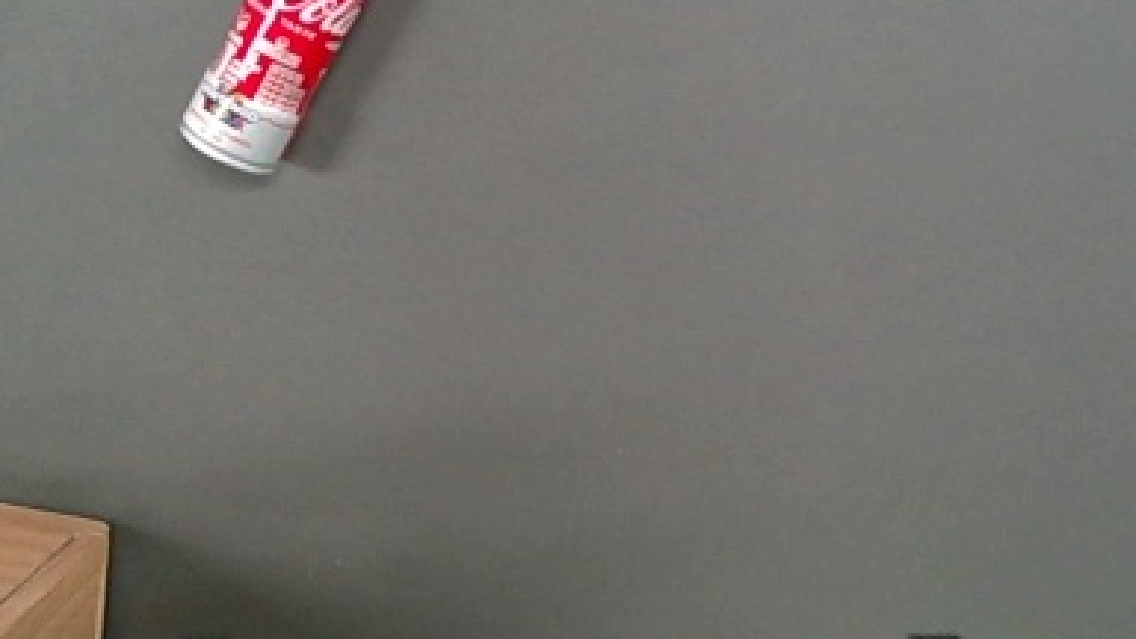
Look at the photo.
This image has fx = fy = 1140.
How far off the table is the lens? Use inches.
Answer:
about 24 inches
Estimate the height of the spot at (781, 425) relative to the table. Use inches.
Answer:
about 0 inches
